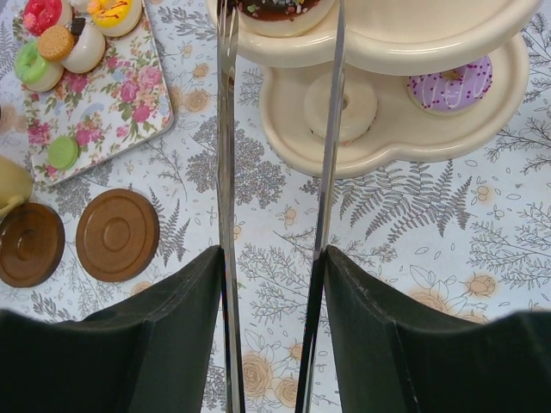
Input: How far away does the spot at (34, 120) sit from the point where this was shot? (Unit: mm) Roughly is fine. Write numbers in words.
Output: Four hundred sixty-two millimetres
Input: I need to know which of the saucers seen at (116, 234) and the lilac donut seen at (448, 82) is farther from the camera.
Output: The saucers
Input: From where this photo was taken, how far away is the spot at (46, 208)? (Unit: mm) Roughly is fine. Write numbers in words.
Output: Four hundred thirty millimetres
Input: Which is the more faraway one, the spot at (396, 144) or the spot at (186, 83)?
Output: The spot at (186, 83)
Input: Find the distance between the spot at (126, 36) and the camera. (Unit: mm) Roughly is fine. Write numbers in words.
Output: Four hundred forty-seven millimetres
